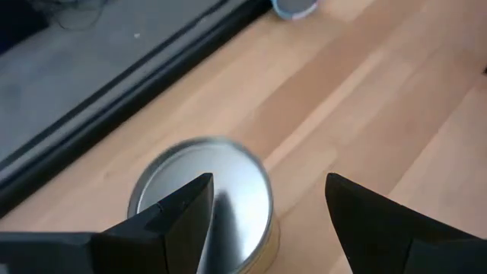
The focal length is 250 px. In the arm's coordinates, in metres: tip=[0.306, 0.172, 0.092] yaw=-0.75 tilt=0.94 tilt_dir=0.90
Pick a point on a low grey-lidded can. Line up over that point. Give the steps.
Low grey-lidded can: at (240, 247)
Going straight down, the gripper lands at: (268, 184)
Error right in the picture ≈ -0.013 m
Error up in the picture ≈ -0.026 m
Picture right, in the arm's axes = (cos(yaw), sin(yaw)) = (cos(-0.75), sin(-0.75)) = (0.732, -0.682)
Picture up, in the arm's axes = (-sin(yaw), cos(yaw)) = (0.682, 0.732)
Move = error right · picture right + error up · picture up = -0.013 · (0.732, -0.682) + (-0.026) · (0.682, 0.732) = (-0.027, -0.010) m
Goal = tip + move = (0.306, 0.172) + (-0.027, -0.010) = (0.279, 0.162) m
Length of the move = √((-0.027)² + (-0.010)²) = 0.029 m
Lined up already (within 0.02 m)? 0.029 ≥ 0.02, so no
